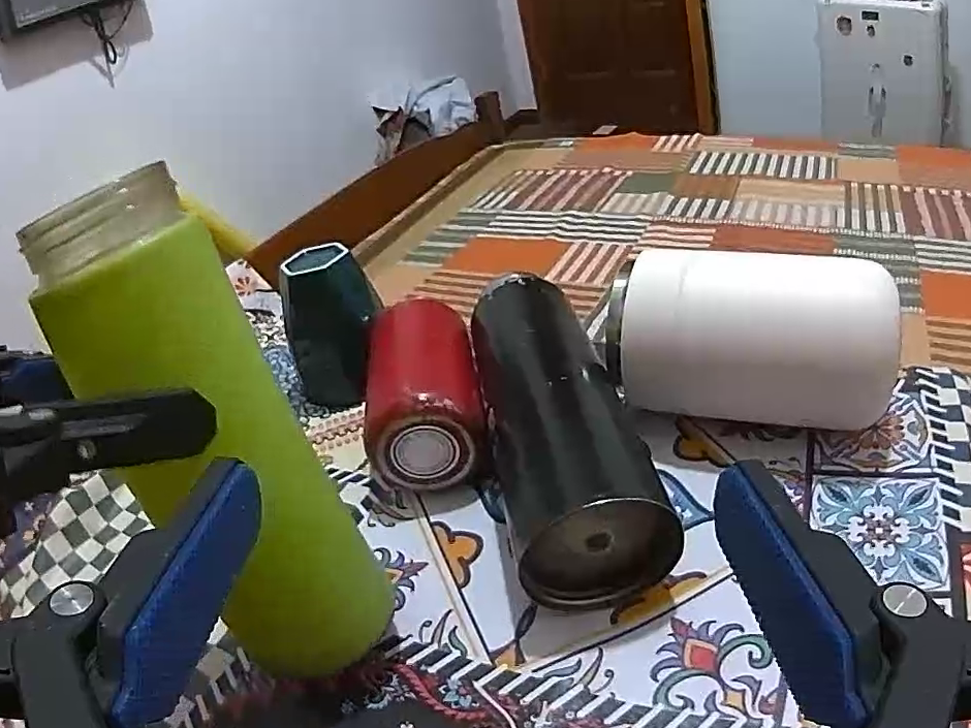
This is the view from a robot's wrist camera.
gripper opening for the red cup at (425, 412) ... 5.5 cm.
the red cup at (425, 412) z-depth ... 28.5 cm.
